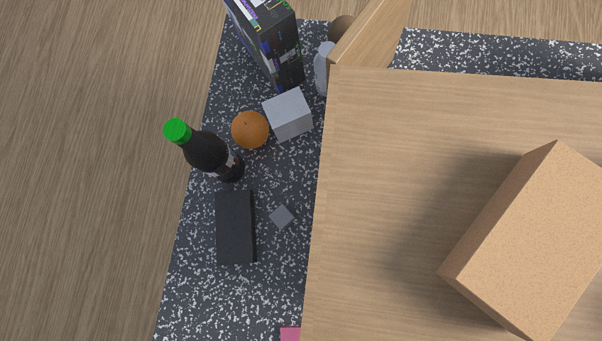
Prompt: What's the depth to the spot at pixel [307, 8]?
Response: Seen from the camera, the spot at pixel [307, 8] lies at a depth of 1.661 meters.

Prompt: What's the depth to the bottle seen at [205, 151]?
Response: Seen from the camera, the bottle seen at [205, 151] lies at a depth of 0.471 meters.

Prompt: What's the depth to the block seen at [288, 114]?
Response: Seen from the camera, the block seen at [288, 114] lies at a depth of 0.560 meters.

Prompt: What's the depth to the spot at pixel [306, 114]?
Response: Seen from the camera, the spot at pixel [306, 114] lies at a depth of 0.558 meters.

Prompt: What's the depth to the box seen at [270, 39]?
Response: Seen from the camera, the box seen at [270, 39] lies at a depth of 0.484 meters.

